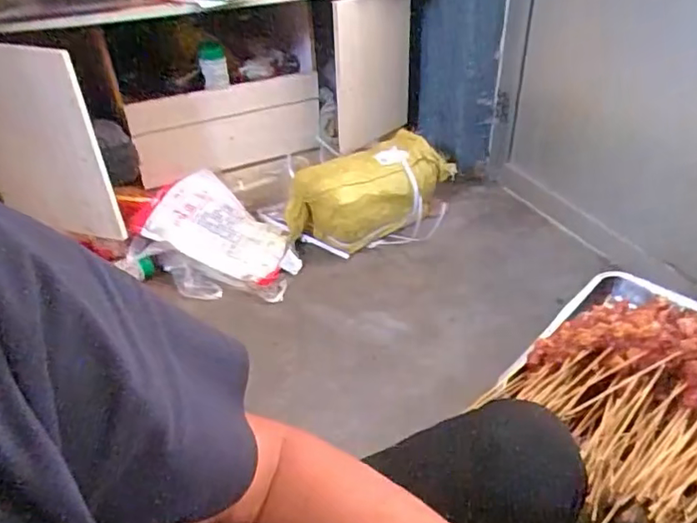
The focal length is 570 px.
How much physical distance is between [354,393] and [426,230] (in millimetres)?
511

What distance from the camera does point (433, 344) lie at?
120.0 centimetres

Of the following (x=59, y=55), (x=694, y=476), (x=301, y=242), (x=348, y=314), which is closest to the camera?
(x=694, y=476)

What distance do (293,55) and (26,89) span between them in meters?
0.583

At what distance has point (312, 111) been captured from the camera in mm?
1436

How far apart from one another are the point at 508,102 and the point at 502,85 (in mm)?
57

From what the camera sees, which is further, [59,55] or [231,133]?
[231,133]

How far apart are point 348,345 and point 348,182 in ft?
1.246

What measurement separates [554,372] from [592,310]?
0.121m

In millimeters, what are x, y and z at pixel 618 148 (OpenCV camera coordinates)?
(757, -316, 1568)

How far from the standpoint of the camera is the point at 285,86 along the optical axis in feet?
4.518

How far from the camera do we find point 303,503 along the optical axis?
34.6 centimetres

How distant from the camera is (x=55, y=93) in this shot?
1.058 meters

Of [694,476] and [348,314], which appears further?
[348,314]

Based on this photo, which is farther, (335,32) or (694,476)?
(335,32)

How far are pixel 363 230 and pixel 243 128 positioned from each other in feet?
1.229

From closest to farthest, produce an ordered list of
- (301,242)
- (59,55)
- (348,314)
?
(59,55), (348,314), (301,242)

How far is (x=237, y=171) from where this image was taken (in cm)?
143.9

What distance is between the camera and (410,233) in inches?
57.71

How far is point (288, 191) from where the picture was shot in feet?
4.956

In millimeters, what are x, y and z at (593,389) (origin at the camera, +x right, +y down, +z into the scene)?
(270, 142, 619)

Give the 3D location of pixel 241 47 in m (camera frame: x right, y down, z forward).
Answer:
(-0.265, -0.533, 1.453)

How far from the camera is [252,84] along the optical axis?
1337 millimetres
